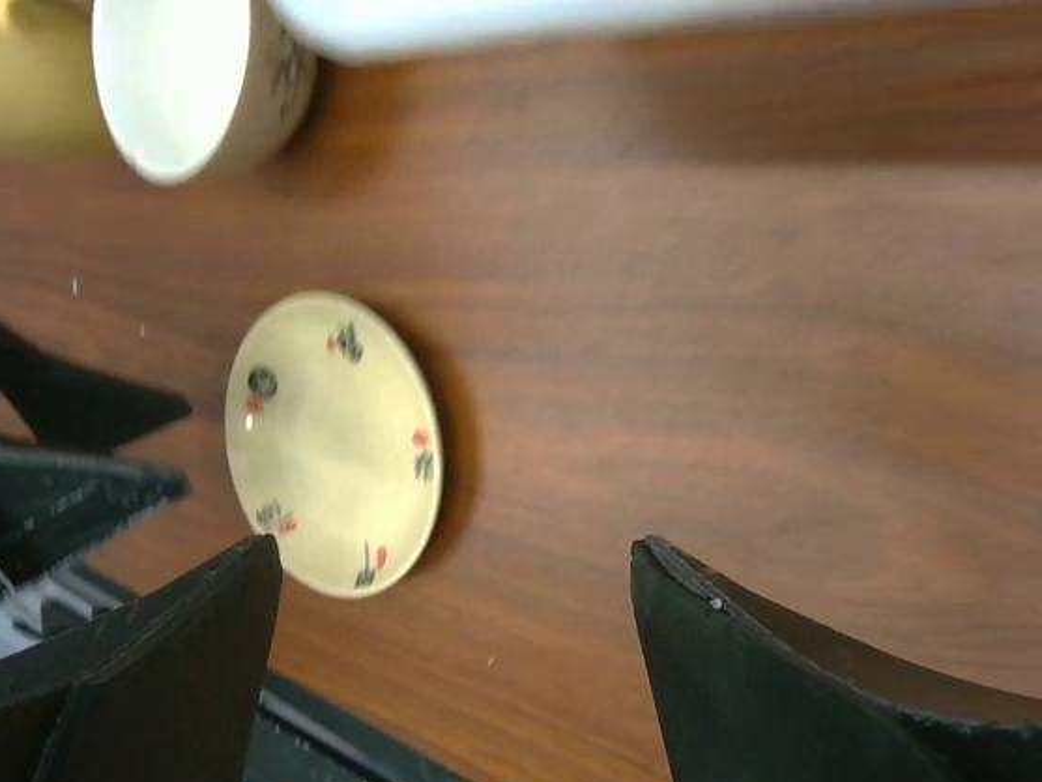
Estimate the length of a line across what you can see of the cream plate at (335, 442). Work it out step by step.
True size ≈ 15.4 cm
Edges: (333, 292), (333, 597)
Size in the image = 597 − 292 = 305 px
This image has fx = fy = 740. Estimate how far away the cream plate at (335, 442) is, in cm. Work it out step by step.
Depth = focal length × true size ÷ size in the image = 740 × 15.4 ÷ 305 = 37.4 cm
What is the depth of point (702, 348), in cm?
26.6
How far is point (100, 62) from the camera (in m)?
0.347
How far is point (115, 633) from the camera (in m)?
0.093
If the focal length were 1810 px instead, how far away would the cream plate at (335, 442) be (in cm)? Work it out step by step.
Depth = focal length × true size ÷ size in the image = 1810 × 15.4 ÷ 305 = 91.4 cm
